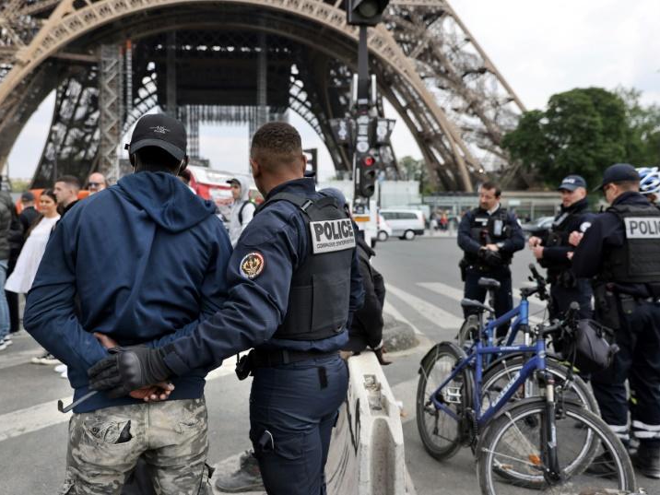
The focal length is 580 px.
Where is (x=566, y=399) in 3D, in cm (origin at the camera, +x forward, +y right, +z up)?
(276, 111, -72)

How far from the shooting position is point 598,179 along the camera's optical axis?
37943 mm

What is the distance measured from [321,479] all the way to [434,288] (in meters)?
9.02

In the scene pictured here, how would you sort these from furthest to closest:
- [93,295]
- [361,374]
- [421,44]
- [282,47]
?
[282,47]
[421,44]
[361,374]
[93,295]

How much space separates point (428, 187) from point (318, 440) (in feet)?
201

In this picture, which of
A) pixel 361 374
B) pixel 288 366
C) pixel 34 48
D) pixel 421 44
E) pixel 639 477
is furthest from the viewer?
pixel 421 44

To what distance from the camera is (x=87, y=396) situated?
1685mm

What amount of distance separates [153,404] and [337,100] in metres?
42.3

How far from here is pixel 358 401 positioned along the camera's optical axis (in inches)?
99.6

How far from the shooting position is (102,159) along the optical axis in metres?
30.1

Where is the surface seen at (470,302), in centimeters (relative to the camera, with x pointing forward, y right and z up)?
(357, 86, -34)

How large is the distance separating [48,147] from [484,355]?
37620 millimetres

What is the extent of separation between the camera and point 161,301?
5.66ft

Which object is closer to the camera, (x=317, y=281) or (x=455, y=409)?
(x=317, y=281)

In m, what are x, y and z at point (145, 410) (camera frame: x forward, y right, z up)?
(1.71, -0.55, -0.48)

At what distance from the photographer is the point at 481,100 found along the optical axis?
1242 inches

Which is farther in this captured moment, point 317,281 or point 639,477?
point 639,477

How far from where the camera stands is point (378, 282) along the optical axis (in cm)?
330

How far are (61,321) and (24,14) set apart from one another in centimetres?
2790

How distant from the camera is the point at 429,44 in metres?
30.3

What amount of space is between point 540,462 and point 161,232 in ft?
6.82

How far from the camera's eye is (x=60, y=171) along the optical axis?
3542 centimetres
